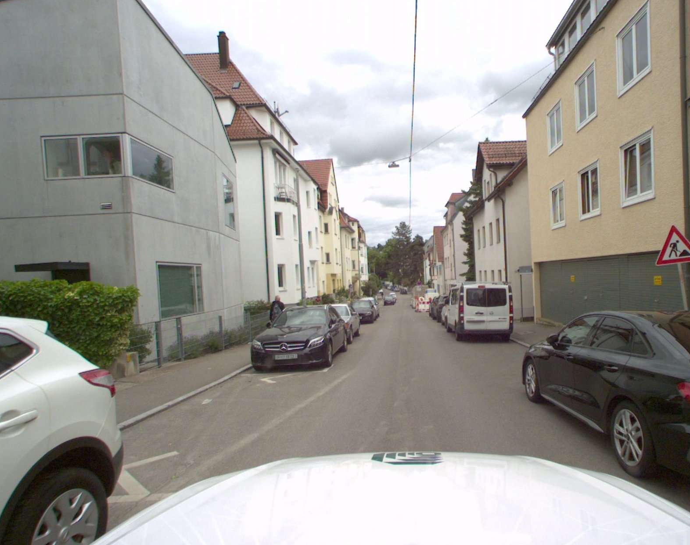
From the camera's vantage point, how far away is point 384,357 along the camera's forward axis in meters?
10.9

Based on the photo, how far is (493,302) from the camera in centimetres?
1363

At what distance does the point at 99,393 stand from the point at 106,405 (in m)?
0.09

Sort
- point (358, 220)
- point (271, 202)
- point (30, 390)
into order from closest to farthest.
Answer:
point (30, 390) → point (271, 202) → point (358, 220)

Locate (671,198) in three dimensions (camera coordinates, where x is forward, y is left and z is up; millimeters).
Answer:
(8078, -6791, 1540)

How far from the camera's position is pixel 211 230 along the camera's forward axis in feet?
54.5

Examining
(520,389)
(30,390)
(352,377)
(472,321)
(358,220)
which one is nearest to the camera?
(30,390)

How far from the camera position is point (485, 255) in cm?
2767

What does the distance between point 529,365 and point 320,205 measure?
3828 centimetres

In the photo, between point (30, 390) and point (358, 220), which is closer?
point (30, 390)

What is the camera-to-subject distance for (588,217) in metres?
12.1

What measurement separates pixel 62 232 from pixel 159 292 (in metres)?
2.70

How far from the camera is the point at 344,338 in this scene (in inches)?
505

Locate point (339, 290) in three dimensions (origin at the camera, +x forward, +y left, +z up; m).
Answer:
(51.36, 0.43, -2.22)

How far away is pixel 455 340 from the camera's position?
47.1 feet

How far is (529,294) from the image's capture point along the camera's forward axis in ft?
69.6

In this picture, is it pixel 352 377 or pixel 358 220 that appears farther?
pixel 358 220

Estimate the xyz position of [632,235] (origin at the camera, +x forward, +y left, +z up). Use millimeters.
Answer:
(9640, -7075, 899)

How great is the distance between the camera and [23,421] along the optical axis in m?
2.25

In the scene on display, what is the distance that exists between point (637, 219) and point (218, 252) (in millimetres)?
14001

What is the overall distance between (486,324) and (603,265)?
395 centimetres

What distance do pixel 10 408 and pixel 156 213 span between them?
1176cm
